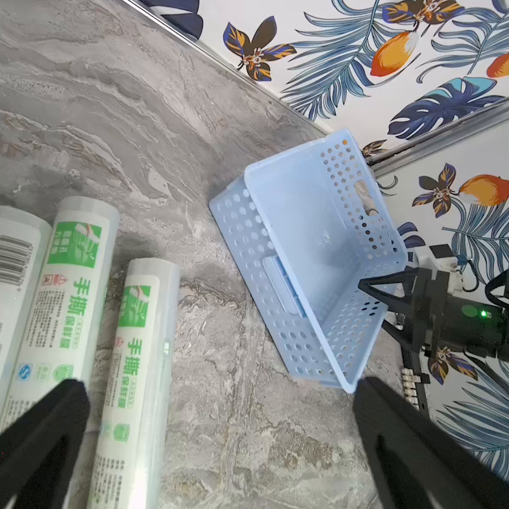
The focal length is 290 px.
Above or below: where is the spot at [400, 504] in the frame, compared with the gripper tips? below
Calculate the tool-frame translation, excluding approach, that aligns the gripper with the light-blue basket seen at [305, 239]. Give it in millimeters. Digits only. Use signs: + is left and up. [-136, -140]
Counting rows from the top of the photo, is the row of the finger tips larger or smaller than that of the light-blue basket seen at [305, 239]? larger
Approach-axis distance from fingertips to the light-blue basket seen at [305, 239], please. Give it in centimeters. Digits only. 36.4
